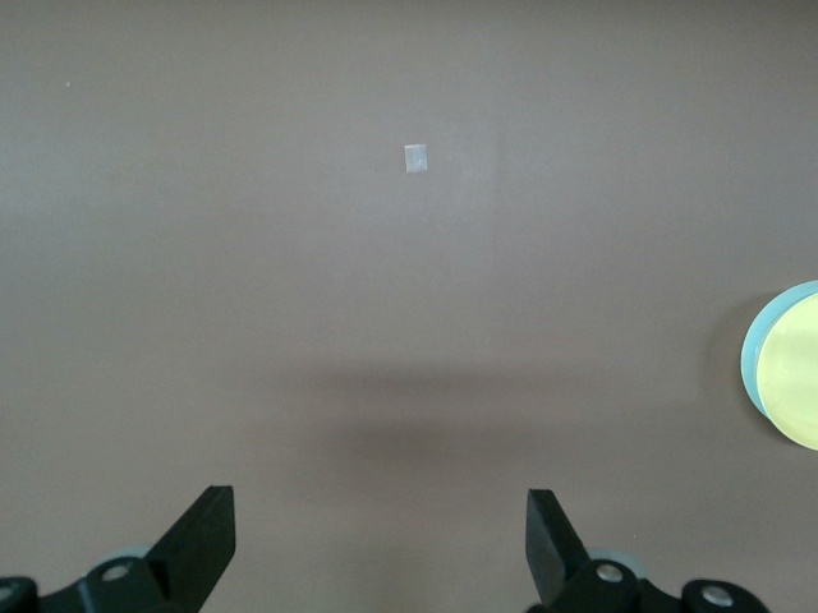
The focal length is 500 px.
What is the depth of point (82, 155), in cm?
58.4
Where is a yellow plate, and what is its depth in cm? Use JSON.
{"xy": [799, 382], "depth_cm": 54.0}
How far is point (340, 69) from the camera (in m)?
0.552
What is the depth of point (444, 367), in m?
0.592
